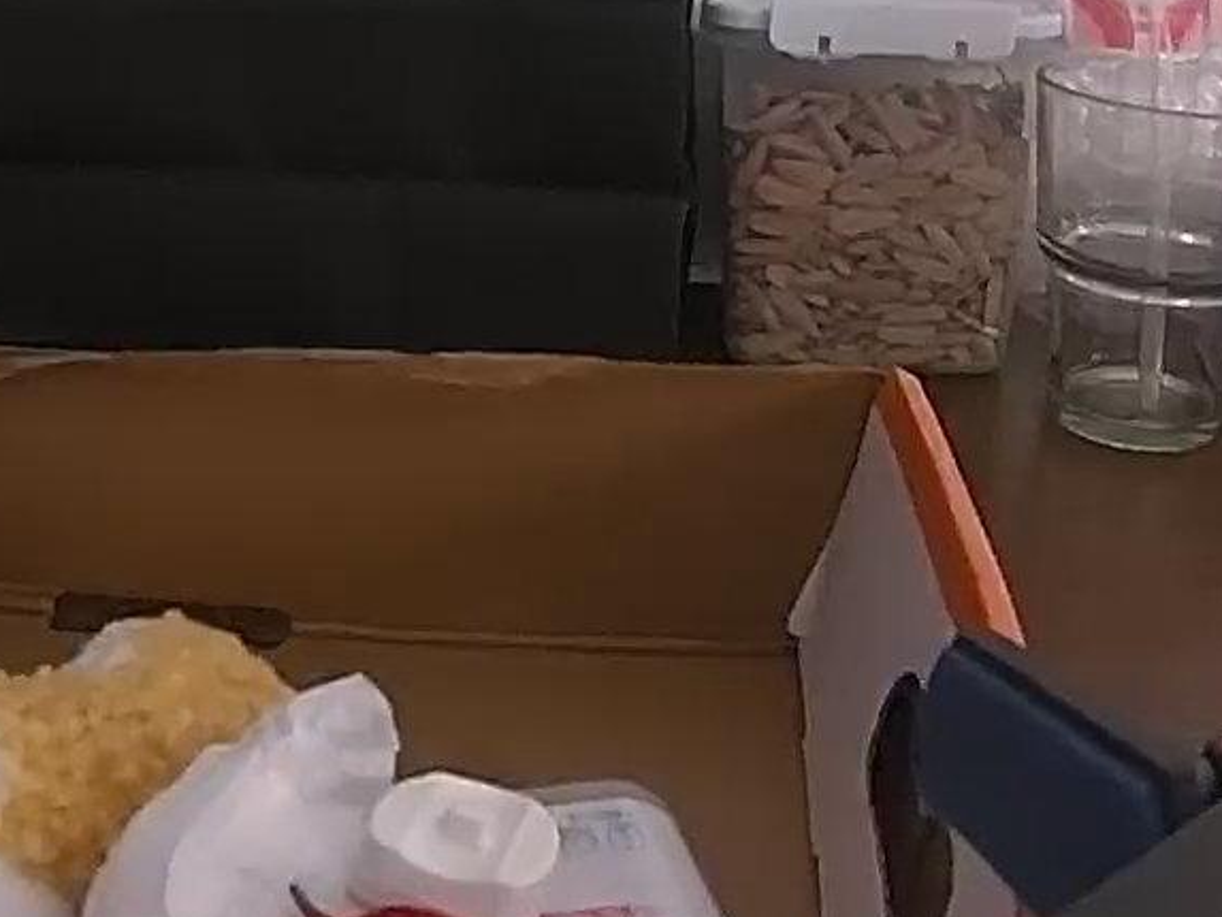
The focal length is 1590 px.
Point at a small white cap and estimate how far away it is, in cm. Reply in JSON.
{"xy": [468, 849], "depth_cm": 21.0}
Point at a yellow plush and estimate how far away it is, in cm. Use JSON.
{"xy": [15, 762], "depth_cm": 23.2}
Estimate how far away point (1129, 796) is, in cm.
9.6
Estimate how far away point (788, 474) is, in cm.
33.9
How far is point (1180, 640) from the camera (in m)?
0.349
